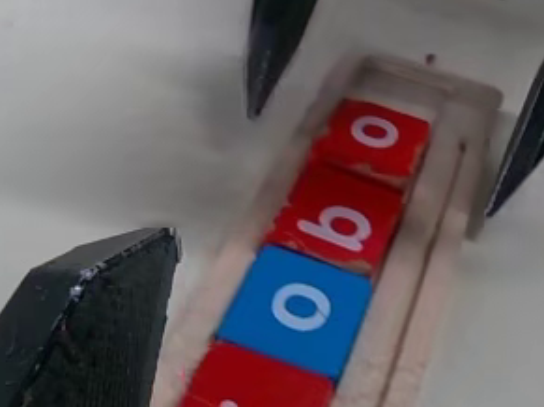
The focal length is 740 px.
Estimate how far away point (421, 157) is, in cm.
23.1
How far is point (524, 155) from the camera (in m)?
0.210
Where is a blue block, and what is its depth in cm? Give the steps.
Position in the image: (296, 310)
Opposite edges: (240, 289), (356, 331)
Apparent size = √((356 - 240)² + (331 - 289)²) = 123 px
Actual size ≈ 3.0 cm
Depth = focal length · actual size / apparent size = 740 · 3.0 / 123 = 18.0 cm
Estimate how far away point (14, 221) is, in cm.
19.4
